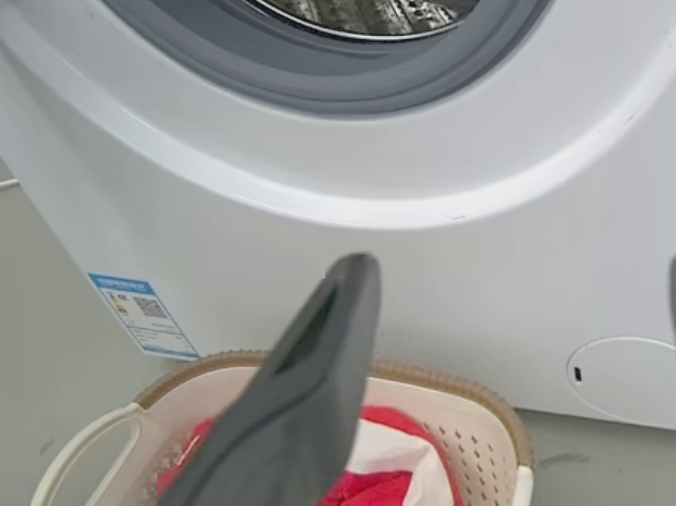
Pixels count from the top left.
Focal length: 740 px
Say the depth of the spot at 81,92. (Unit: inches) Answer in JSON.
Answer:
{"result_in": 22.3}
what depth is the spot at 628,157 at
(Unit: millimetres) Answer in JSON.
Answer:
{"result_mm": 391}
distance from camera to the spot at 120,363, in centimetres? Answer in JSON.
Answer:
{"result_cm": 85.1}
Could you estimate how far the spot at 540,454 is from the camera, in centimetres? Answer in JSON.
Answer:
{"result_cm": 61.1}
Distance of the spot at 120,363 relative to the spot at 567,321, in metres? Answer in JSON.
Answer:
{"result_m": 0.520}
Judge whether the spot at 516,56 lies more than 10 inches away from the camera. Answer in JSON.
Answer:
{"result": true}
